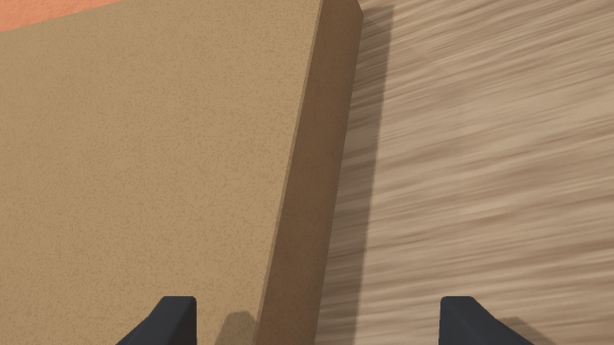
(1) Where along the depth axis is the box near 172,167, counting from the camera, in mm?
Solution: Approximately 159 mm.
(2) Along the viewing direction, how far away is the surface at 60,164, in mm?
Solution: Looks like 189 mm.
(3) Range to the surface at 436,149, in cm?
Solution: Roughly 16.4 cm from the viewpoint.
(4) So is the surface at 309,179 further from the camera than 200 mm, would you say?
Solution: no
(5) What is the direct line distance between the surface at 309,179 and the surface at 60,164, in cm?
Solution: Somewhere around 11.6 cm.
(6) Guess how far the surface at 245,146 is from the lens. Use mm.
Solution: Estimated at 148 mm.
